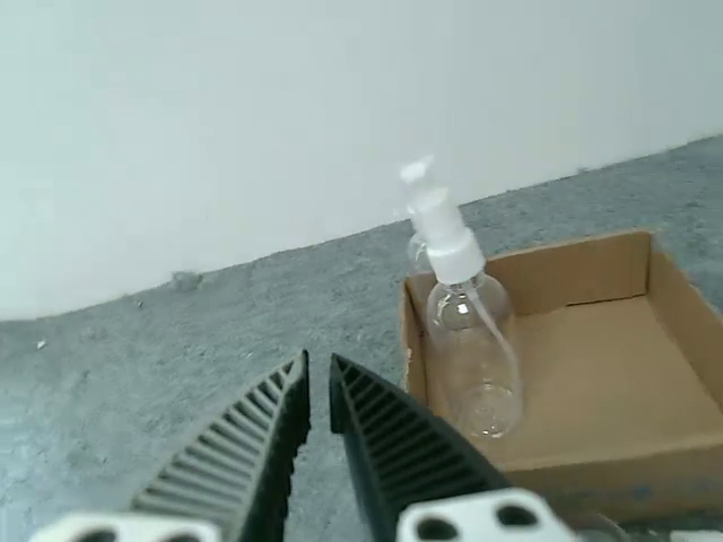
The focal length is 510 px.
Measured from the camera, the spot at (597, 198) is 482 mm away.
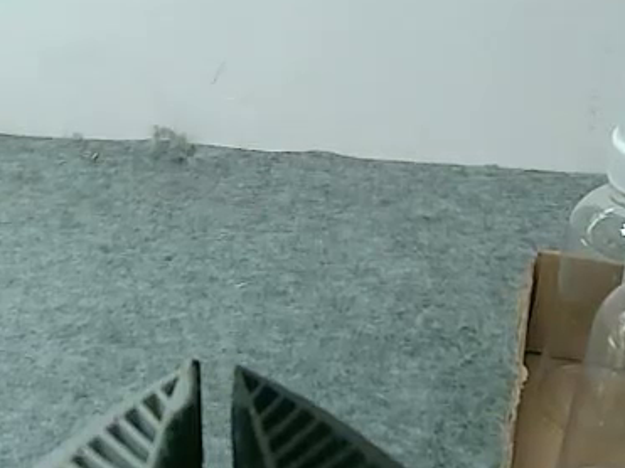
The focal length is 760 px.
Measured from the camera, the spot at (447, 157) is 545 mm away.
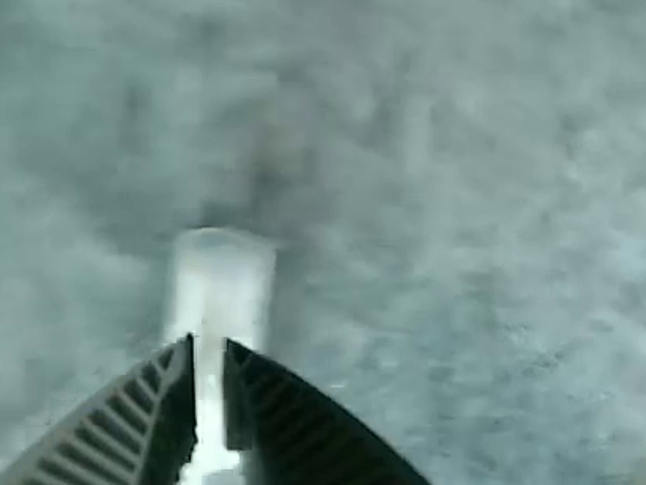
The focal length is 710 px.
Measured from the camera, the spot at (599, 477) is 176 mm away.
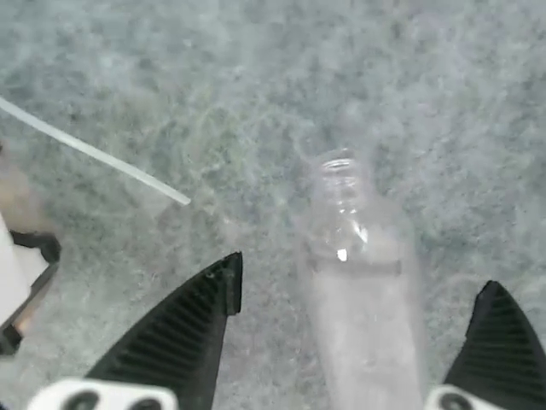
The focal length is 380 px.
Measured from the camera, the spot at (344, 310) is 172 mm away.
